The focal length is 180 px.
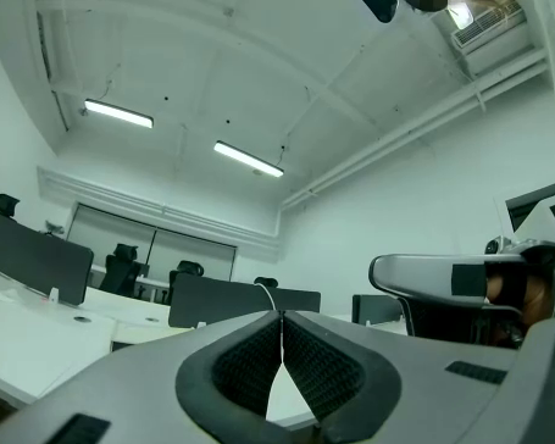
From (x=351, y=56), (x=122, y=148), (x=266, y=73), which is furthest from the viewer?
(x=122, y=148)

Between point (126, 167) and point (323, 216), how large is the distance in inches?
150.52

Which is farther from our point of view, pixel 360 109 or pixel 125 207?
pixel 125 207

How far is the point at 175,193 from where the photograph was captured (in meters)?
3.30

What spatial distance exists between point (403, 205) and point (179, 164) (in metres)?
3.86

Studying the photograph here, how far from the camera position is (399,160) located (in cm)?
224.7

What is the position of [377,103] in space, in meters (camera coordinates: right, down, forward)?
(1.327, -1.594, 2.032)

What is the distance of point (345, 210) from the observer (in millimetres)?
2883

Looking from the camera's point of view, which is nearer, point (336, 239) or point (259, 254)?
point (336, 239)

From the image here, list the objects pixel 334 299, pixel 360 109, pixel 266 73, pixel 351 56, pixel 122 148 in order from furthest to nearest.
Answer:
1. pixel 122 148
2. pixel 334 299
3. pixel 360 109
4. pixel 266 73
5. pixel 351 56

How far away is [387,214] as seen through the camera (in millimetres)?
2240

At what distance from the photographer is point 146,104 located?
7.501 feet

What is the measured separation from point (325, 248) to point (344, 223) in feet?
1.75

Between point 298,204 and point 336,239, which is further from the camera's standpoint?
point 298,204

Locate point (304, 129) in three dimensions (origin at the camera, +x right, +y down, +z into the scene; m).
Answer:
(0.420, -1.457, 2.720)

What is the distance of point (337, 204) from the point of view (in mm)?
3071

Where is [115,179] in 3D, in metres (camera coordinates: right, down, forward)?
(-2.975, -0.776, 2.719)

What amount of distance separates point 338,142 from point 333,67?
4.101 ft

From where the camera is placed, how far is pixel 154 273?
3035 mm

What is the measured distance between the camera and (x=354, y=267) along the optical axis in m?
2.43

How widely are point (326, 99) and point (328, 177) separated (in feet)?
4.05

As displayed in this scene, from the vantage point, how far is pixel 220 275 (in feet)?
12.12

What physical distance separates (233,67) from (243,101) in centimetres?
52.4
